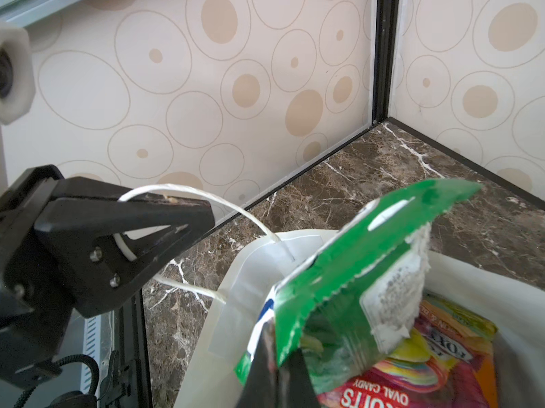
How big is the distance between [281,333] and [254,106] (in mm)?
462

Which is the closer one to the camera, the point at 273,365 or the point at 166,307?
the point at 273,365

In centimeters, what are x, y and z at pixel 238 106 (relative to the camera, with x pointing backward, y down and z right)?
(-45.9, -18.3, -6.7)

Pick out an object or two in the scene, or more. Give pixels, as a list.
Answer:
- pink packet [412,381]

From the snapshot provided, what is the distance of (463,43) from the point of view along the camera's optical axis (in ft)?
1.262

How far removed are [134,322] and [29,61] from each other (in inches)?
19.56

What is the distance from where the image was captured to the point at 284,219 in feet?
1.661

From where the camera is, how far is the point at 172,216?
13.7 centimetres

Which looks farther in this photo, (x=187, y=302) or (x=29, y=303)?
(x=187, y=302)

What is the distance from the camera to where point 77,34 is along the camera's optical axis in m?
0.305

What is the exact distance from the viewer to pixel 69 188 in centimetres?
12.5

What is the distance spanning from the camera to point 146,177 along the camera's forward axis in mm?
463

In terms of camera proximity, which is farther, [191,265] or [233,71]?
[191,265]

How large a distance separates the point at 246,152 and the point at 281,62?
0.189 m

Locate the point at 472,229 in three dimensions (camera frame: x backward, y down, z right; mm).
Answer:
(-381, 40, 342)

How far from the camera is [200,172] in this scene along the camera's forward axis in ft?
1.669

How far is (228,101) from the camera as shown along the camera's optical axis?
44.3 centimetres

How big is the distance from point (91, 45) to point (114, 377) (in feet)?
1.639
